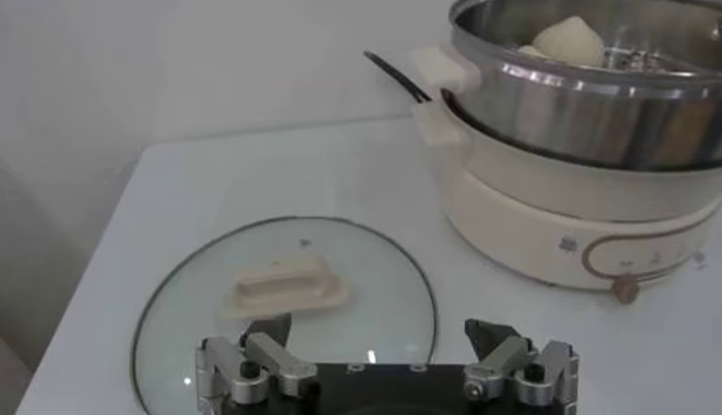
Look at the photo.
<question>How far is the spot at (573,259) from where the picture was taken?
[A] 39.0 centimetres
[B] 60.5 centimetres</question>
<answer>A</answer>
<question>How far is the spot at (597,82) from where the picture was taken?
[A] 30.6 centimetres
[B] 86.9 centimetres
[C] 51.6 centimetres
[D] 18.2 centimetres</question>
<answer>A</answer>
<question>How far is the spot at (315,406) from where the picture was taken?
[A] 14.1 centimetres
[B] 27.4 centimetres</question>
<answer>A</answer>
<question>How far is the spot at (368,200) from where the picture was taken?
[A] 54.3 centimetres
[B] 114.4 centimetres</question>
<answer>A</answer>
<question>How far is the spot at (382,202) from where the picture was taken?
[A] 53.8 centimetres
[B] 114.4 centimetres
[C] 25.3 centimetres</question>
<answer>A</answer>
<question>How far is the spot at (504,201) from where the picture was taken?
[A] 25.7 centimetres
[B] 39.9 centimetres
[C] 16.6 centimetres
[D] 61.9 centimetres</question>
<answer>B</answer>
